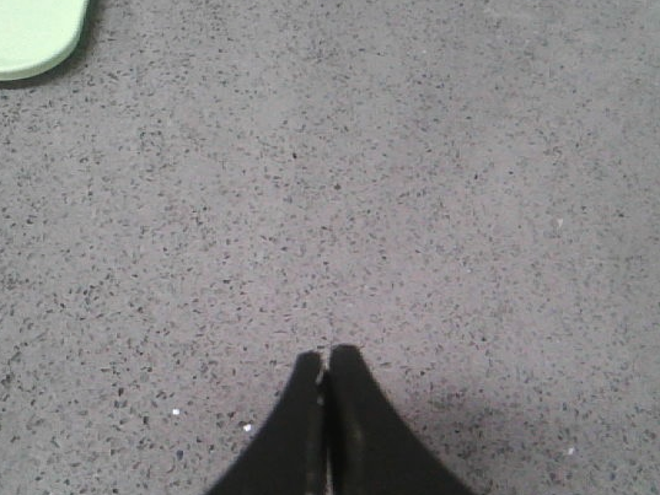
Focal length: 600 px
Taking depth into account, the point at (387, 249) and the point at (585, 251) are 9.9 centimeters apart.
The point at (197, 183) has a depth from the camera of 27.8 centimeters.
A straight line from the point at (94, 312) to the point at (44, 419) would be 4.3 centimeters long.
